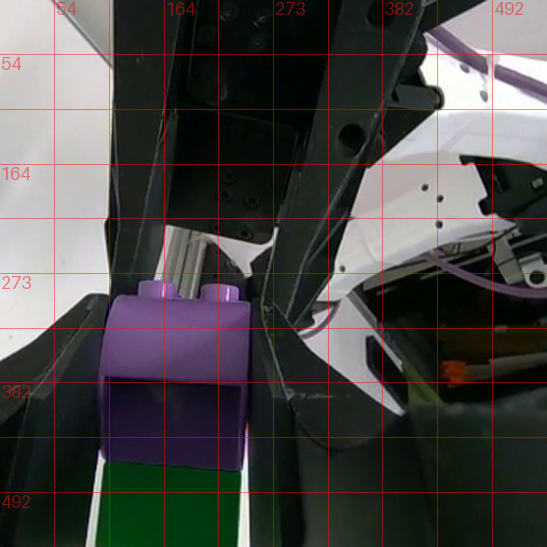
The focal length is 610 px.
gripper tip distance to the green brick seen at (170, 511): 45 millimeters.
